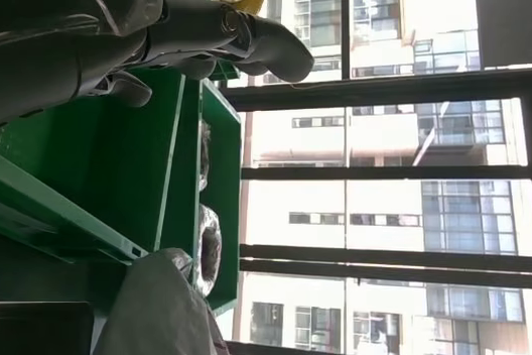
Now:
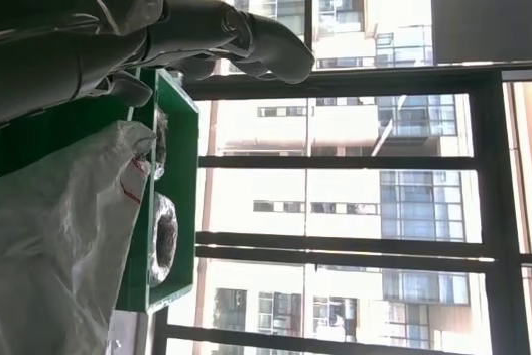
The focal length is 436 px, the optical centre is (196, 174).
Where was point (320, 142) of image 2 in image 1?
[358, 152]
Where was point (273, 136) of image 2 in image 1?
[308, 147]
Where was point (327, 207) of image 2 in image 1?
[366, 219]
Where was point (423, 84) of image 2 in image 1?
[468, 89]
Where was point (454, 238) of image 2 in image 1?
[505, 251]
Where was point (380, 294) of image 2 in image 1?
[424, 310]
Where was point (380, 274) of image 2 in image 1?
[424, 289]
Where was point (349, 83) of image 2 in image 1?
[387, 90]
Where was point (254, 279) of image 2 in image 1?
[292, 293]
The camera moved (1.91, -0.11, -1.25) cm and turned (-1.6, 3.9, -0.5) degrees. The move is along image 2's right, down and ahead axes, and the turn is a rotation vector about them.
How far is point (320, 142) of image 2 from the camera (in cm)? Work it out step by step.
Match in image 1: (358, 152)
Lens distortion: small
Corrected for the turn = (358, 152) rotated by (1.6, -3.9, 0.5) degrees = (325, 142)
Disparity in x = 325 − 320 = 5 px, too small to triangulate
Depth ≈ 176.2 cm
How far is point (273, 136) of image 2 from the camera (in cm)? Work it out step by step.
Match in image 1: (308, 147)
Lens distortion: small
Corrected for the turn = (308, 147) rotated by (1.6, -3.9, 0.5) degrees = (277, 136)
Disparity in x = 277 − 273 = 4 px, too small to triangulate
Depth ≈ 184.1 cm
